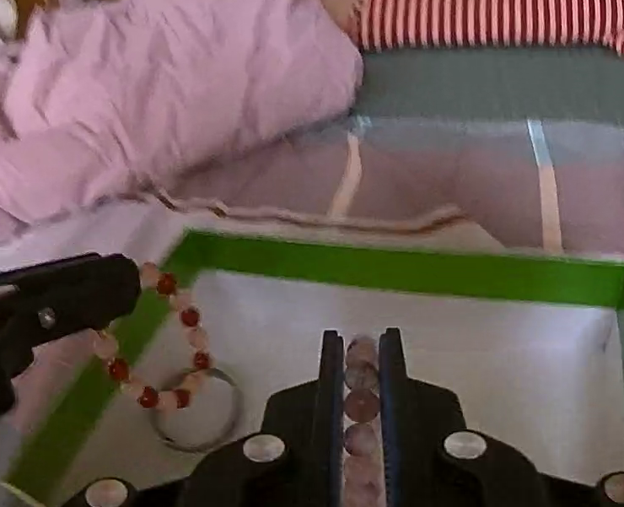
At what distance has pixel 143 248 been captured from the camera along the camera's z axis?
1.501ft

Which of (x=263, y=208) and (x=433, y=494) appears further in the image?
(x=263, y=208)

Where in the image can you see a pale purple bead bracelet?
(360,401)

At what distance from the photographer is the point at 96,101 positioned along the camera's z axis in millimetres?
511

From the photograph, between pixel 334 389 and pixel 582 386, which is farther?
pixel 582 386

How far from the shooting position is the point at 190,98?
52.1 cm

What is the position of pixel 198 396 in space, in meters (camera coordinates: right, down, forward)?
(-0.072, 0.090, 0.313)

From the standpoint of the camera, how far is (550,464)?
234mm

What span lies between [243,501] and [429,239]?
33.5 cm

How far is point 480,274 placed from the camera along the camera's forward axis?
275 millimetres

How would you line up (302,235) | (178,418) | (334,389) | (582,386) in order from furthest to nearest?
(302,235) > (178,418) > (582,386) > (334,389)

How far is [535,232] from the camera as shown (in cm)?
38.6

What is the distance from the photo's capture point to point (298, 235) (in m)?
0.440

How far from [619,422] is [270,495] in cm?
21.1

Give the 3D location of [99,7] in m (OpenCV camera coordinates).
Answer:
(-0.280, -0.306, 0.571)

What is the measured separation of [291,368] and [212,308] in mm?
73

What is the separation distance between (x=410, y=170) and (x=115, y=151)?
0.986ft

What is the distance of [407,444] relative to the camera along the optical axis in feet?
0.281
